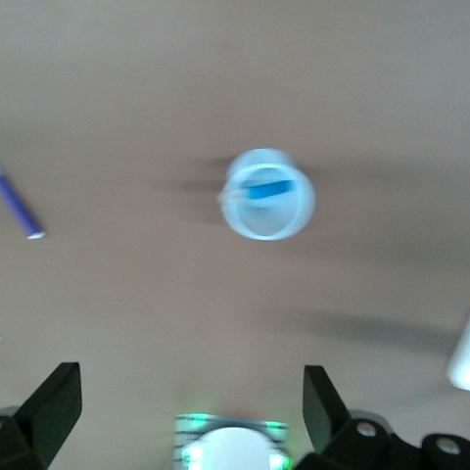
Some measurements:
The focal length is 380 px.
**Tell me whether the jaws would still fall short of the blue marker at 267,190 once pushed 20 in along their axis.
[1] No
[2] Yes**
1

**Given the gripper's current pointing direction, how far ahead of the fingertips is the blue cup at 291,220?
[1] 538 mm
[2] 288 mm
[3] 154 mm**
2

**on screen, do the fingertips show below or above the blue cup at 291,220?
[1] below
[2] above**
1

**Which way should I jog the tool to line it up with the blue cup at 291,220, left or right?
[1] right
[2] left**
1

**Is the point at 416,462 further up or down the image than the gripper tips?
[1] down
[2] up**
1

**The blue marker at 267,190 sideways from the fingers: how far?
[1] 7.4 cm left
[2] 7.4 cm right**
2

